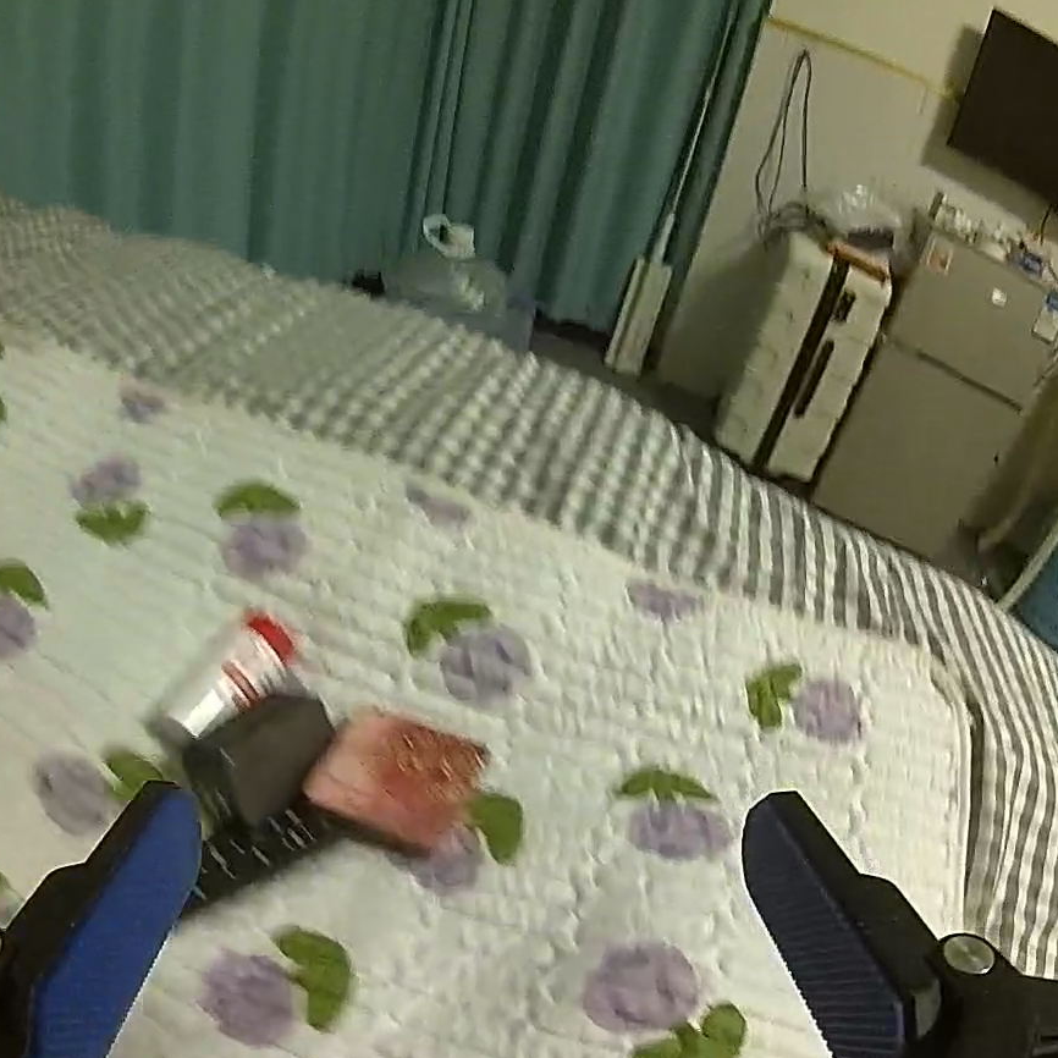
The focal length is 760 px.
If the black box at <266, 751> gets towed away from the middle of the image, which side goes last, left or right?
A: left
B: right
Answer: B
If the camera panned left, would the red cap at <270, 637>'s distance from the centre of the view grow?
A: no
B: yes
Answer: A
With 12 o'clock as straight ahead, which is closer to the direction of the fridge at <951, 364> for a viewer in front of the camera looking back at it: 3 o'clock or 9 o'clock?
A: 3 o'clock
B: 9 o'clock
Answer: B
